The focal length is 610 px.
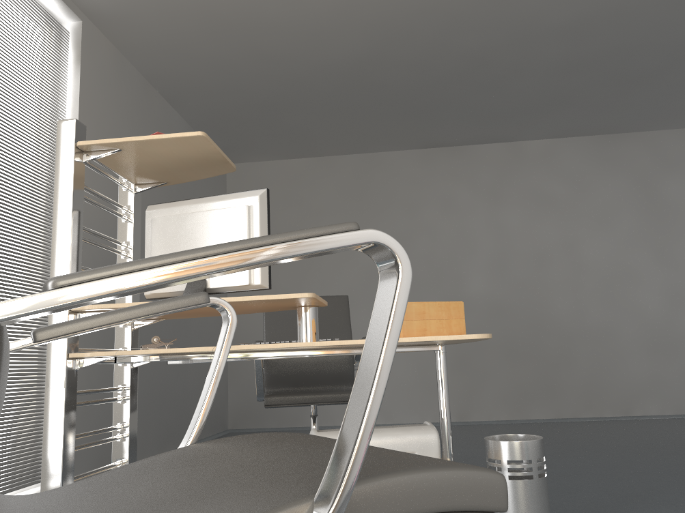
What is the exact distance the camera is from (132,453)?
8.04 feet

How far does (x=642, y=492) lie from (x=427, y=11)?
124 inches

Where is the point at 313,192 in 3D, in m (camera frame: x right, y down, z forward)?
(-0.32, -0.73, 6.81)

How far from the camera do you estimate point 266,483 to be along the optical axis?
625mm

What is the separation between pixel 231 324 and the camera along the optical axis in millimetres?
1048

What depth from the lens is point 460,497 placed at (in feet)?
2.04

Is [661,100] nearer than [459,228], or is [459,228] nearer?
[661,100]

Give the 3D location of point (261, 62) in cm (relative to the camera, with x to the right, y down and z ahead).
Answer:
(-63, -151, 470)

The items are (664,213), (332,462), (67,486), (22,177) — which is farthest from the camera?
(664,213)

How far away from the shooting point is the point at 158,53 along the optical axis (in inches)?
177

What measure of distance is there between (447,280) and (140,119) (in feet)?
11.4

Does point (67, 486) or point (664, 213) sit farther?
point (664, 213)

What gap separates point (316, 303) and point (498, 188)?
15.9ft

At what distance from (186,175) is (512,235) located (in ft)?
15.3

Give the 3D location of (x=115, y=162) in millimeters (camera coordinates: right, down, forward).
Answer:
(-876, -362, 2336)

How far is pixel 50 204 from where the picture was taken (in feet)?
11.8

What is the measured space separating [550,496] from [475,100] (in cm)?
372

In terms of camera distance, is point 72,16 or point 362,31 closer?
point 72,16

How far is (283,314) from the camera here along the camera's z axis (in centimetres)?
336

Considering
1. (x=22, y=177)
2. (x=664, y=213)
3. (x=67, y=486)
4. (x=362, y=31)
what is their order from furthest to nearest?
(x=664, y=213) → (x=362, y=31) → (x=22, y=177) → (x=67, y=486)

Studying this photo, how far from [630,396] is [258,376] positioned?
4641 mm

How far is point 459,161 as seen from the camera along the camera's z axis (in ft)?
21.9

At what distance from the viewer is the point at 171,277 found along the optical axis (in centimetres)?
48
